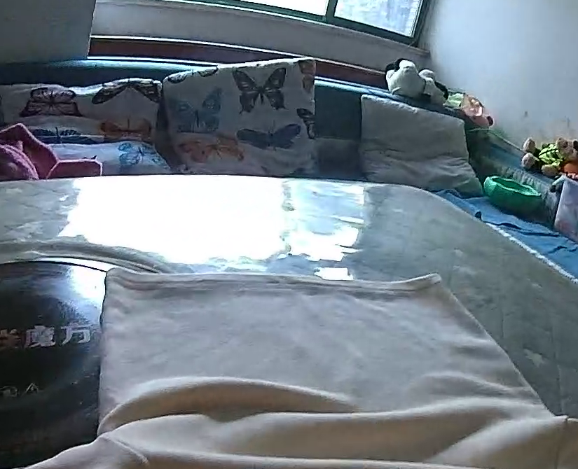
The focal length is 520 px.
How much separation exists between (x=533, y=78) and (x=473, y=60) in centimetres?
45.8

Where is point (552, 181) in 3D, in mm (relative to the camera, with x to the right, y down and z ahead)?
(1198, -296, 2185)

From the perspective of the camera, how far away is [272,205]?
0.610 m

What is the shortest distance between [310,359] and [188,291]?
4.39 inches

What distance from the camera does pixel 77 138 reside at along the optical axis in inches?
65.14

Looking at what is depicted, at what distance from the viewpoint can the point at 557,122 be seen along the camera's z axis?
2.341 metres

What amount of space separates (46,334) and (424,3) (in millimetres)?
3398

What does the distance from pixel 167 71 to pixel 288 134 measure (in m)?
0.544

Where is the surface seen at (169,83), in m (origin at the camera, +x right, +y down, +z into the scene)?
(-0.439, -0.576, 1.852)

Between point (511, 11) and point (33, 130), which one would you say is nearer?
point (33, 130)

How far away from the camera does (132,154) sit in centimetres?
167.9

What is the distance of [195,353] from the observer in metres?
0.308

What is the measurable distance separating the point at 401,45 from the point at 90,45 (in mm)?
1903

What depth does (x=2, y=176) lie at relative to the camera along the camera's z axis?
131.6cm

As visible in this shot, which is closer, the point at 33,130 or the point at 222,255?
the point at 222,255

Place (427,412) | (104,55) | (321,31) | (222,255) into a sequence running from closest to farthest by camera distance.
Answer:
(427,412) → (222,255) → (104,55) → (321,31)

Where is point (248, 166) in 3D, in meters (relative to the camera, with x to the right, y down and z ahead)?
(-0.155, -0.262, 1.986)

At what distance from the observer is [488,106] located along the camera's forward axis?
2.743 m

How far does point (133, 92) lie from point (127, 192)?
1361 millimetres

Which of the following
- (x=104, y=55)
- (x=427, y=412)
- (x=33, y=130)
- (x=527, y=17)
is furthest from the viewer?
(x=527, y=17)

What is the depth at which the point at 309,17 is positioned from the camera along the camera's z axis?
290.9 cm

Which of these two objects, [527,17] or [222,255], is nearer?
[222,255]

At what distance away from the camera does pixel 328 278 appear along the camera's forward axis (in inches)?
17.26
